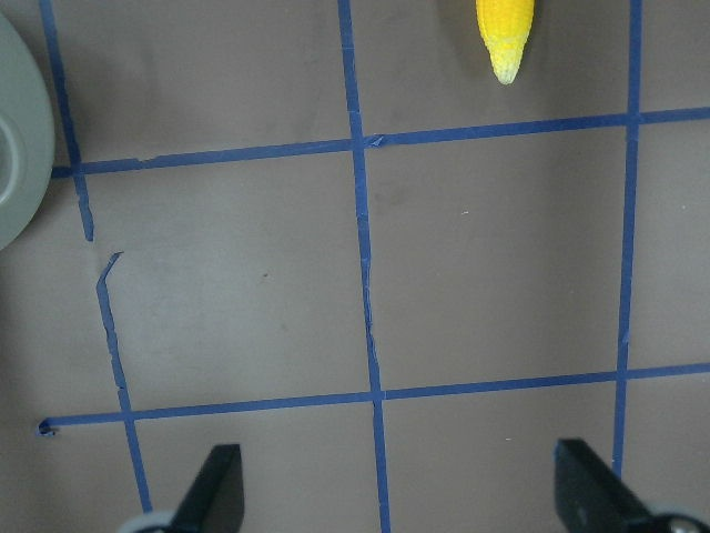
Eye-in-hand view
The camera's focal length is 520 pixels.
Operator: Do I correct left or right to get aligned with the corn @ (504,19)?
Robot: right
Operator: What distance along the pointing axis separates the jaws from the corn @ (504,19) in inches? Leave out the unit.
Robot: 9.6
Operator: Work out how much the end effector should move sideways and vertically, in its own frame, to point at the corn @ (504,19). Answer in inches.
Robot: 3.7 to the right, 8.6 up
